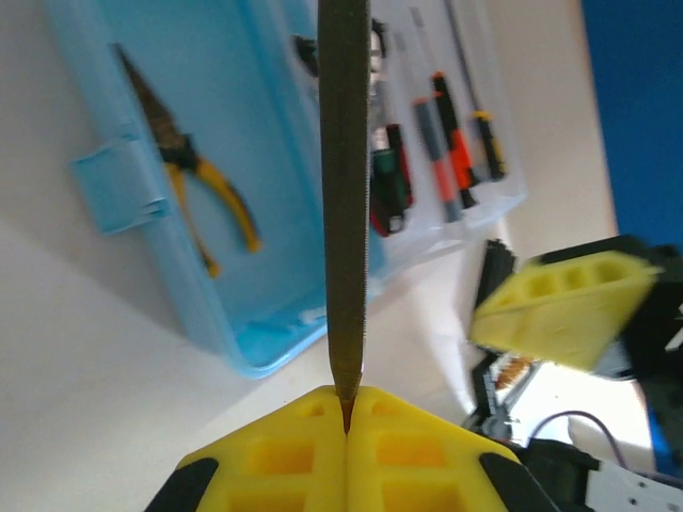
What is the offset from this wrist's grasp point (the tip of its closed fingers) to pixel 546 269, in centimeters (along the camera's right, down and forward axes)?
(7.7, -2.9, 6.7)

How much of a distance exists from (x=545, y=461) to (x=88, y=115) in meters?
0.514

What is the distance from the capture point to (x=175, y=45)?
29.7 cm

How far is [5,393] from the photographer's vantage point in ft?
0.736

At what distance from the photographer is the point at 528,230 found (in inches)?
27.85

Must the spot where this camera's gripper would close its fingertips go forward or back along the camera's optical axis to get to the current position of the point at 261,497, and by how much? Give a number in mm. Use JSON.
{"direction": "back", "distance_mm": 35}

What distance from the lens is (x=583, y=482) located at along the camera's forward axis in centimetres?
41.2

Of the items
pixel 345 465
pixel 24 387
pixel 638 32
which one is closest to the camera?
pixel 345 465

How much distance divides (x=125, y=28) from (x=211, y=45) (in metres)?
0.062

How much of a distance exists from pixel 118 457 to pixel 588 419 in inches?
31.22

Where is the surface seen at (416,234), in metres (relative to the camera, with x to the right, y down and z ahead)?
(0.059, -0.017, 0.334)

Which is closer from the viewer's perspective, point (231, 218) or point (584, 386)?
point (231, 218)

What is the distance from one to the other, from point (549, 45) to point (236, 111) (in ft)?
1.642

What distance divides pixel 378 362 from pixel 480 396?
0.675 feet

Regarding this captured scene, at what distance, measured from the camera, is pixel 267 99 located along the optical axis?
34.8 centimetres

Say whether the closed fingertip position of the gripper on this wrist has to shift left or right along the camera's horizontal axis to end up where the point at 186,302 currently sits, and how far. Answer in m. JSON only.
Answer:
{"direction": "left", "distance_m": 0.098}

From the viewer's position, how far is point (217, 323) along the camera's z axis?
0.236 m

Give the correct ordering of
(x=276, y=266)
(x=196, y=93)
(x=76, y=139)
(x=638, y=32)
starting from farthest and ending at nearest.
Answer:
(x=638, y=32) → (x=276, y=266) → (x=196, y=93) → (x=76, y=139)

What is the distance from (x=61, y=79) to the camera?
250 millimetres

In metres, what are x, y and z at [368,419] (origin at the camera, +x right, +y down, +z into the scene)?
(0.005, 0.030, 0.075)

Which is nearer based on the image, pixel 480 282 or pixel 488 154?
pixel 488 154

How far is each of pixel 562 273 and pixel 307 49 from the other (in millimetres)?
202

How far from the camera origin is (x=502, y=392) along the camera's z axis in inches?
23.09

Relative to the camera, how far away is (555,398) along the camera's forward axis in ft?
2.465

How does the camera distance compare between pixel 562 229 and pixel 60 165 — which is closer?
pixel 60 165

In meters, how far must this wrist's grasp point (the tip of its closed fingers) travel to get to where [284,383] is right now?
0.270

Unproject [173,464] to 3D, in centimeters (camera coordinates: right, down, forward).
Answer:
(-11.5, 14.2, 28.2)
